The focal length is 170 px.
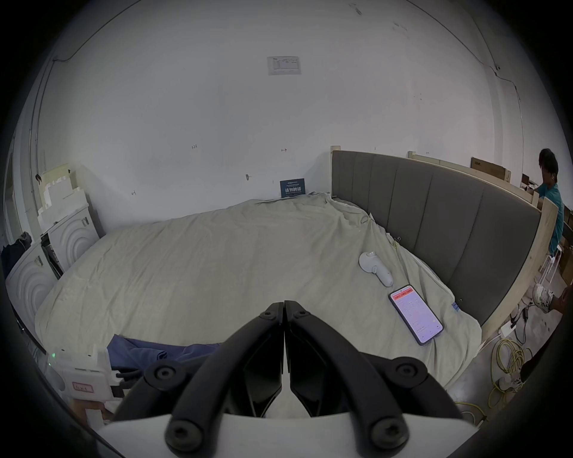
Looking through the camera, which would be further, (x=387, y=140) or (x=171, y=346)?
(x=387, y=140)

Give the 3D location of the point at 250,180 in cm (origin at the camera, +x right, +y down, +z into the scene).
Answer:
(-25.1, -34.3, 113.3)

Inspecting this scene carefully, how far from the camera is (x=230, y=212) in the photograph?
100.1 cm

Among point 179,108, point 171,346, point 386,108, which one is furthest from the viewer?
point 386,108

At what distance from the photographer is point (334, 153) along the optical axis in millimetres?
1003

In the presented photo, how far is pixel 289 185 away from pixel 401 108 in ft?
4.066

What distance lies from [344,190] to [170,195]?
1.212 m

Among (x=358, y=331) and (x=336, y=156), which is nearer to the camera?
(x=358, y=331)

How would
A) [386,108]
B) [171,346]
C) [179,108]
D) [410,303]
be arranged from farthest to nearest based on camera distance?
1. [386,108]
2. [179,108]
3. [410,303]
4. [171,346]

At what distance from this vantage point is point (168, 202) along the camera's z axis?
3.558 ft

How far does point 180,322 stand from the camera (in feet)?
1.130

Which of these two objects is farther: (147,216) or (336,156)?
(147,216)

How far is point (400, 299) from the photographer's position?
0.342 m

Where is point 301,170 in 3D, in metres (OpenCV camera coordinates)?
(0.106, -0.419, 1.160)

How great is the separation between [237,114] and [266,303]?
1.108 metres

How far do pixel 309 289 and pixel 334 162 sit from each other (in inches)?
34.61

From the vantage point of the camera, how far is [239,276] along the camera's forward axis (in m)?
0.489

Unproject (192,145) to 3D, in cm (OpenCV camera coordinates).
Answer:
(-64.2, -57.4, 95.3)

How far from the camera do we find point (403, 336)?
0.261 m

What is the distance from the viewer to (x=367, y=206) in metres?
0.706

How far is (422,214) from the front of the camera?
0.395 meters

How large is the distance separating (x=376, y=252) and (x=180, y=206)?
1283 millimetres

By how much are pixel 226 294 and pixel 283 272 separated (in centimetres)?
17.6
